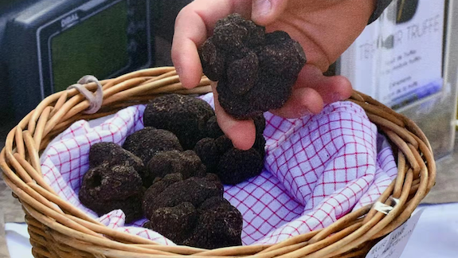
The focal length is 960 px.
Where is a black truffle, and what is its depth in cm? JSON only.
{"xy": [251, 66], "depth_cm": 60.9}
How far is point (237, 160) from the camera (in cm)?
70.2
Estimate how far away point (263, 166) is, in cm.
73.2
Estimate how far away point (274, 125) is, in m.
0.752
